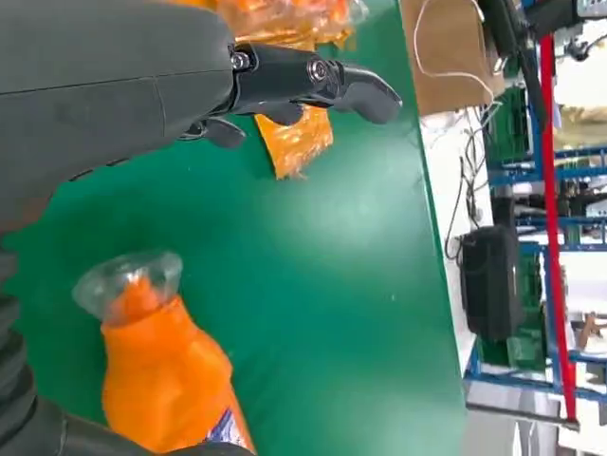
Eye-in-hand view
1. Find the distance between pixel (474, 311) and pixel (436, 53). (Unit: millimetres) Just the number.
605
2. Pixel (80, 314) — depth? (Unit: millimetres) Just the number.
251
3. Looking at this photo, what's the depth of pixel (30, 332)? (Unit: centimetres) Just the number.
22.8
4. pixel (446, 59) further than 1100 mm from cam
no
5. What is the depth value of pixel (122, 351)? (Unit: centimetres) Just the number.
22.9
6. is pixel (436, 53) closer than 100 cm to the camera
yes
